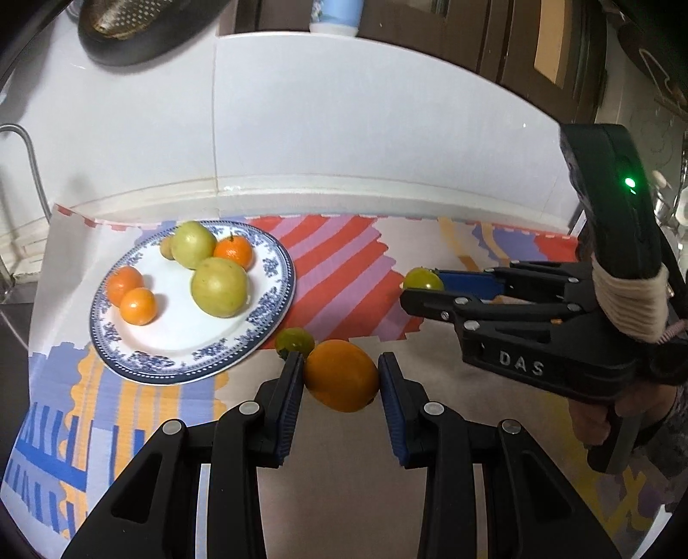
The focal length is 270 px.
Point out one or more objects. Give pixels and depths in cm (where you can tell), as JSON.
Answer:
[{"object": "dark strainer", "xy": [128, 30]}, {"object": "white tiled wall", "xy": [344, 128], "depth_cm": 27.3}, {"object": "blue-patterned plate", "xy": [128, 348], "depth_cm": 16.2}, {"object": "orange fruit", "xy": [341, 375], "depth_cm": 10.5}]

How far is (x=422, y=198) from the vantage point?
34.9cm

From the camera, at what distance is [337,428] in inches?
6.32

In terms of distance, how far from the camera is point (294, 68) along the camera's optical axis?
8.20 inches

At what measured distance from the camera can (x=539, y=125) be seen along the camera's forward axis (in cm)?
27.4

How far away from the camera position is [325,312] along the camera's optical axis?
0.763ft

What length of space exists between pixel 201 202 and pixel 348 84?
229 mm

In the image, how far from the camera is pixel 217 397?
0.162 metres

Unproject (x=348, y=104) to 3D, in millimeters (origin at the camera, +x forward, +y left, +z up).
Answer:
(252, -9, 218)

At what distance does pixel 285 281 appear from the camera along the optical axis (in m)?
0.237

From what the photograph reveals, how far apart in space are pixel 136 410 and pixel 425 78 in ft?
1.445

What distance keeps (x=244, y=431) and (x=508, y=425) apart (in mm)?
80

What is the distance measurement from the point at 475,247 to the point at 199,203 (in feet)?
1.280

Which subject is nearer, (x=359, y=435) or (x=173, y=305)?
(x=359, y=435)

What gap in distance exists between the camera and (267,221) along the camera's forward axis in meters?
0.316

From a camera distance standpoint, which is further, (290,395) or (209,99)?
(209,99)

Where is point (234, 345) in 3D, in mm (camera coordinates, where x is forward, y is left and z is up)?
(183, 79, -39)
